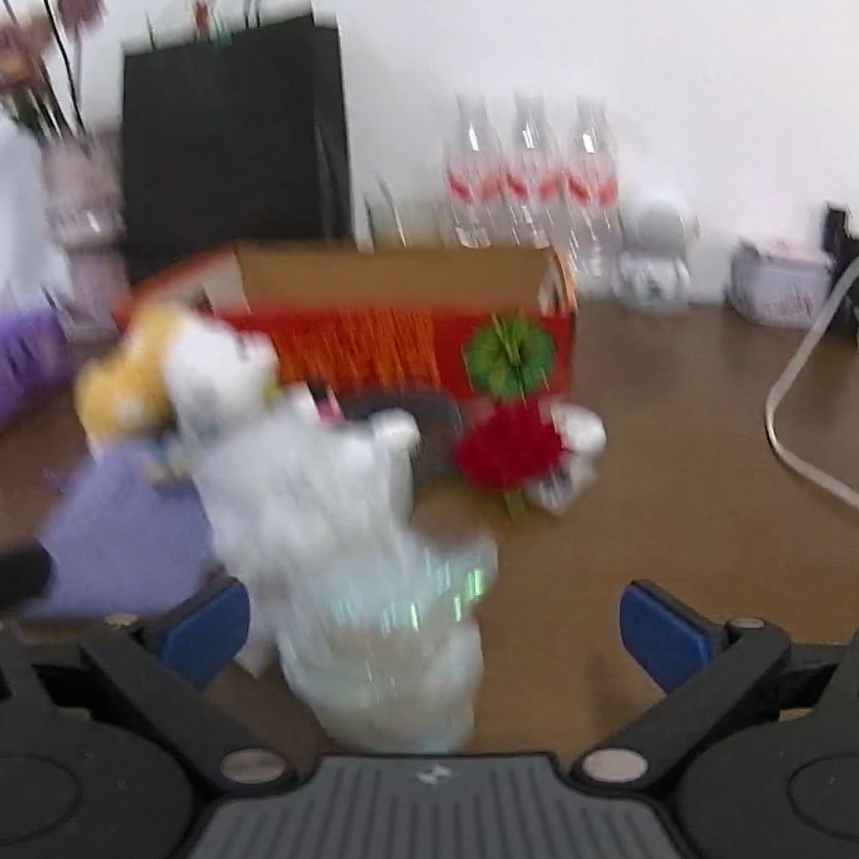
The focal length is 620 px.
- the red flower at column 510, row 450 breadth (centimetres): 5.3
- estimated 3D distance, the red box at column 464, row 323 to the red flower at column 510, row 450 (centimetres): 10.9
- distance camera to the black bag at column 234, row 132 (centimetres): 56.2
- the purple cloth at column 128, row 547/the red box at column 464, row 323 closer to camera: purple cloth
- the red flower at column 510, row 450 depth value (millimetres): 307
